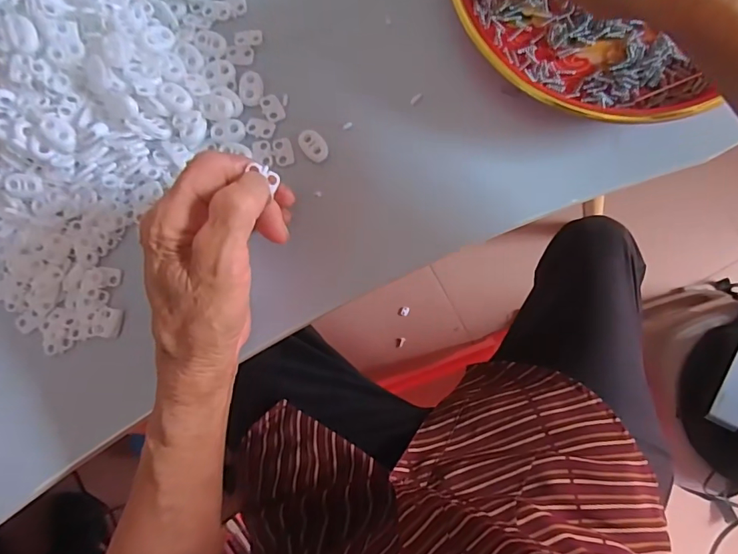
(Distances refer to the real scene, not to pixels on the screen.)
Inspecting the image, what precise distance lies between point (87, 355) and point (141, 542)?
17.6 centimetres

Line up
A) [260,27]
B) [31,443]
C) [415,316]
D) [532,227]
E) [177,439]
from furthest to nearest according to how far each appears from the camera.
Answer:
[415,316] > [532,227] > [31,443] > [260,27] > [177,439]

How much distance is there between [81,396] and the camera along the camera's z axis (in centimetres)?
40.3

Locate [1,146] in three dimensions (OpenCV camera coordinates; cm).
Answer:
(-22.6, -8.1, 33.0)

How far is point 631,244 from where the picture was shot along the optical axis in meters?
0.517

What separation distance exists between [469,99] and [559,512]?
326mm

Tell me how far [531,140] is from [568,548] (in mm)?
294

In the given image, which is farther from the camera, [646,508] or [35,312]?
[646,508]

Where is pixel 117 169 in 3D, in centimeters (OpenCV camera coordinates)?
(-15.6, -6.8, 32.4)

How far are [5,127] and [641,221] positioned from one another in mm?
1047

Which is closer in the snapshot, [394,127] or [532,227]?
[394,127]

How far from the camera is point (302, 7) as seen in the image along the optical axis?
32.5 centimetres

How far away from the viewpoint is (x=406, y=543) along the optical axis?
0.297 m

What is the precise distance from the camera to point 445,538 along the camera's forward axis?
0.292m

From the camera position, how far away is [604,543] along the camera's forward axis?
0.346 m

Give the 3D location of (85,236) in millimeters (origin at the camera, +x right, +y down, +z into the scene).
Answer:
(-176, -25, 327)

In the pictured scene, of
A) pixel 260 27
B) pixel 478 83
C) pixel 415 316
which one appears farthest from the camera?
pixel 415 316

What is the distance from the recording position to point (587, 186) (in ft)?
0.931

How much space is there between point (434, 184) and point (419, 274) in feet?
2.266

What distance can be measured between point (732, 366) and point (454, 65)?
0.560 meters

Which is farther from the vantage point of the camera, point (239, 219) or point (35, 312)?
point (35, 312)

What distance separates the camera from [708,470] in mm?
580

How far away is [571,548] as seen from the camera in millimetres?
325
